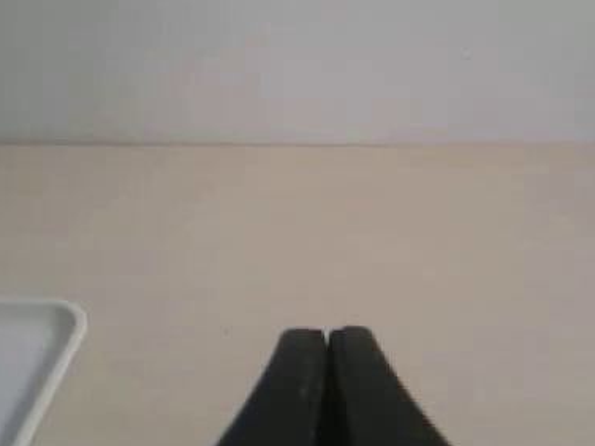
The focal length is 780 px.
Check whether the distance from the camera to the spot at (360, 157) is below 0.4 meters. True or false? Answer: False.
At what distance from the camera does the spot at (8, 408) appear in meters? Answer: 0.409
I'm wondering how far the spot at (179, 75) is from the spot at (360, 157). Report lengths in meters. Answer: 0.167
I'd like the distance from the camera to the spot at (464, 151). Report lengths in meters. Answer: 0.664
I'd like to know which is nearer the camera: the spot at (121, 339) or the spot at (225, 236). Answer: spot at (121, 339)
